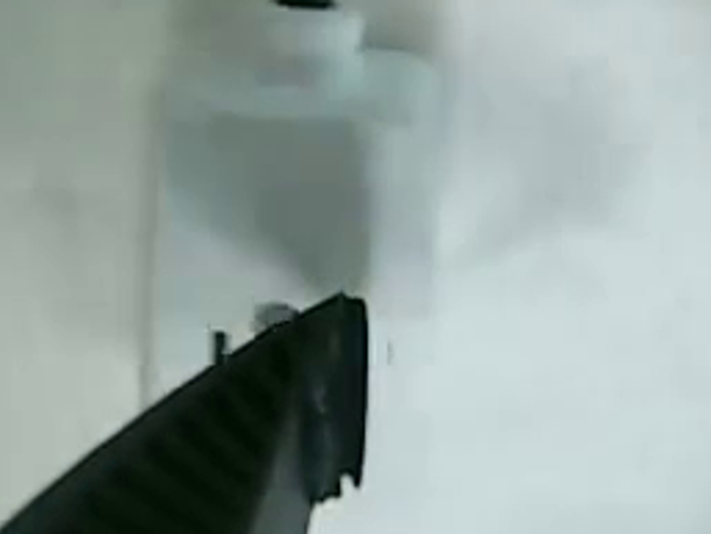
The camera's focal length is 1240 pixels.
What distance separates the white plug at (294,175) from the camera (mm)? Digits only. 144
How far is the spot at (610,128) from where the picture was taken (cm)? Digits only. 13.6
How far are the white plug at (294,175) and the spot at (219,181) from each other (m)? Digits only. 0.009
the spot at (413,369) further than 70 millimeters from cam Yes.
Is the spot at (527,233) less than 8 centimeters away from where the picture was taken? No.
